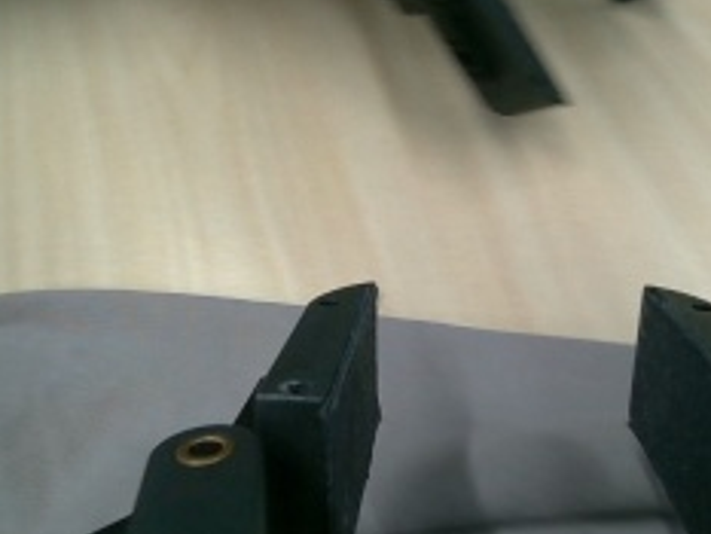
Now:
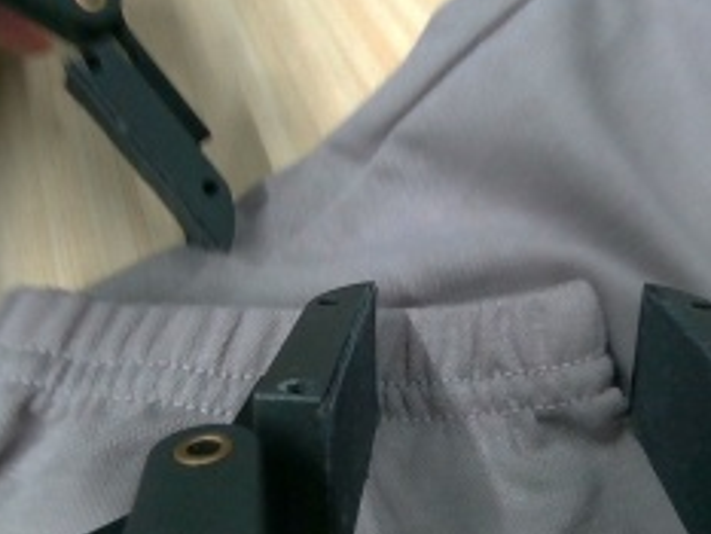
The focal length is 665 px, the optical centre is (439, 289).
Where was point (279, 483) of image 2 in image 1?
on the gripper
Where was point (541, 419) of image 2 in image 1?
moved
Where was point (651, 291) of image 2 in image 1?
on the gripper
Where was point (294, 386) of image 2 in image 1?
on the gripper
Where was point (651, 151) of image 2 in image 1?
out of view
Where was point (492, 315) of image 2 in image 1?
out of view
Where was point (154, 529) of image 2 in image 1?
on the gripper
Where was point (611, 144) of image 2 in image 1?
out of view
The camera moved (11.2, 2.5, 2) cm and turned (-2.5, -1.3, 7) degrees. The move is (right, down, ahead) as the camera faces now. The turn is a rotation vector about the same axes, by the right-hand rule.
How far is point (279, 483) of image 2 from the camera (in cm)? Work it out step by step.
Match in image 1: it moves with the camera, so can't triangulate
Estimated depth: about 7.0 cm
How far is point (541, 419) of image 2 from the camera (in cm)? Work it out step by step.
Match in image 1: it moved, so can't triangulate
Estimated depth: about 10.1 cm
